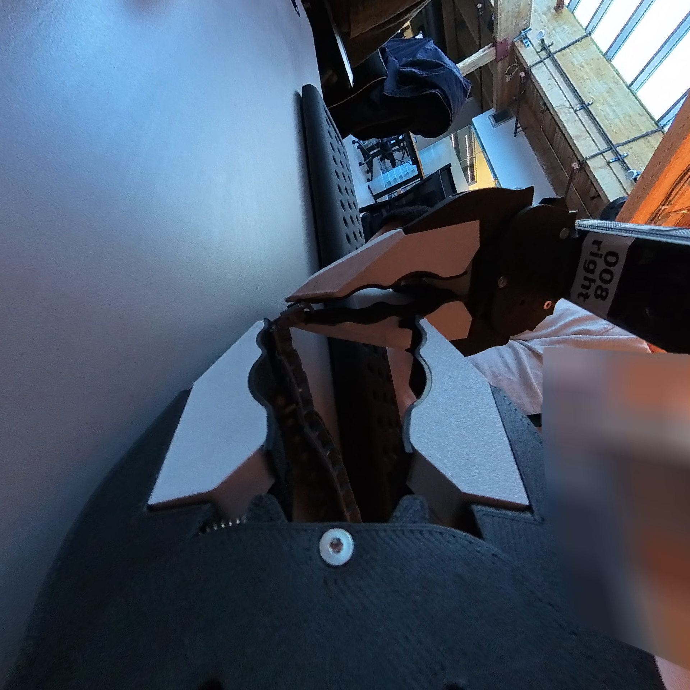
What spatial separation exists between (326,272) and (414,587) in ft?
0.40

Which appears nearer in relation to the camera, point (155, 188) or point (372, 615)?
point (372, 615)

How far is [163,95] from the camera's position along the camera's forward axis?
0.14 m

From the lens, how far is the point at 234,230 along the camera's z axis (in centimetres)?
15.7

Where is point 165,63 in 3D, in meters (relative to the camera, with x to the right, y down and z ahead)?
(-0.088, -0.139, 0.143)

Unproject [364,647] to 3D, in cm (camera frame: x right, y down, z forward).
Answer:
(0.3, 4.2, 4.0)

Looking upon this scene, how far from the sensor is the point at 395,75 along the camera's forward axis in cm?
105.9

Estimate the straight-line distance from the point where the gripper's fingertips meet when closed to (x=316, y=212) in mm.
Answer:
166

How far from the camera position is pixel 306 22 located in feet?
1.59

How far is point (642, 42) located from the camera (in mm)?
3741

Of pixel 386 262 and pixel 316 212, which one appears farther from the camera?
pixel 316 212

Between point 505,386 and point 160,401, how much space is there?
0.34 metres

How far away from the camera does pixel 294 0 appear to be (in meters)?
0.45

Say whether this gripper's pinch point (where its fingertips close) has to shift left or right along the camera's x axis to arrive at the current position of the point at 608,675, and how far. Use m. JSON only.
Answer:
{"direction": "right", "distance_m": 0.037}

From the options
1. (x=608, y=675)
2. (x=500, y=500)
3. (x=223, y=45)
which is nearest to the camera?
(x=608, y=675)

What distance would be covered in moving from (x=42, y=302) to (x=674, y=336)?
211 millimetres

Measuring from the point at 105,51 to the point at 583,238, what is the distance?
233mm

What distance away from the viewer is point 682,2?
3.27 meters

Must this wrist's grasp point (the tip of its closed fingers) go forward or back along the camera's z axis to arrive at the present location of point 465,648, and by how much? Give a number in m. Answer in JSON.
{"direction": "back", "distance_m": 0.113}

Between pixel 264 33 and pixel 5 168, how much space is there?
0.33 meters

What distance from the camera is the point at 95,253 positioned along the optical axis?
9.0 centimetres

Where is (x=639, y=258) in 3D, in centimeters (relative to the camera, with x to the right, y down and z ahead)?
(12.8, -3.8, 12.6)

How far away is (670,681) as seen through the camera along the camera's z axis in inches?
8.17

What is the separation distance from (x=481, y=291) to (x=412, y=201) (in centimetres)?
190.4

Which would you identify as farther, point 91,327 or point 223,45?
point 223,45

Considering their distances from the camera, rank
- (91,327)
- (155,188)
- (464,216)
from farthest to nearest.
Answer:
(464,216) > (155,188) > (91,327)

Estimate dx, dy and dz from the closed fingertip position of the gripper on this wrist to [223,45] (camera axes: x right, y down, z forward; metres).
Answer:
(-0.084, -0.195, 0.050)
